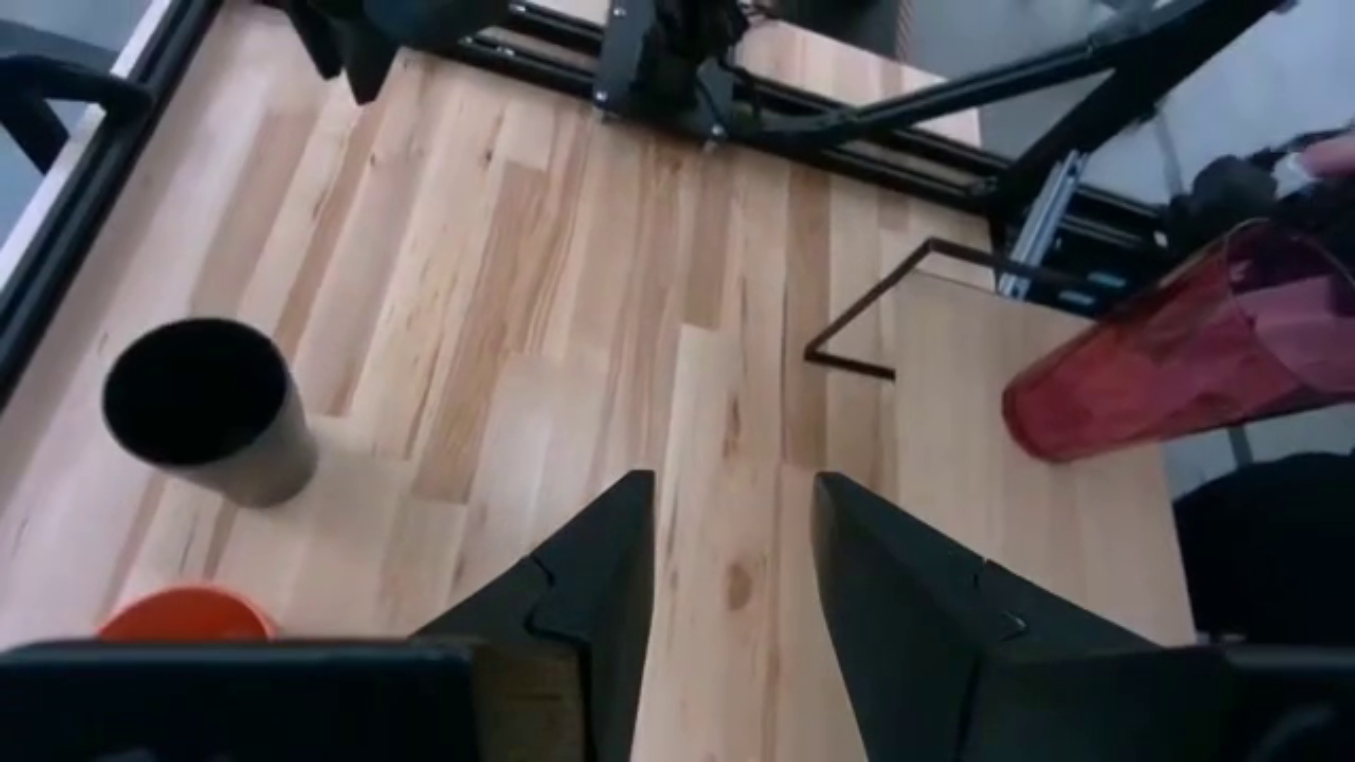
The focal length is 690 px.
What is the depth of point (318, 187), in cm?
51.6
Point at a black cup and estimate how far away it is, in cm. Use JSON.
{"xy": [202, 403], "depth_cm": 38.6}
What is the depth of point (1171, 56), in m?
0.52
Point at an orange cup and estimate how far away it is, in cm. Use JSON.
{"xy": [181, 619], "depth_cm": 33.4}
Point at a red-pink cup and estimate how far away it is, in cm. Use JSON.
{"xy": [1186, 350], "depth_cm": 31.6}
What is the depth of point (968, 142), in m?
0.73
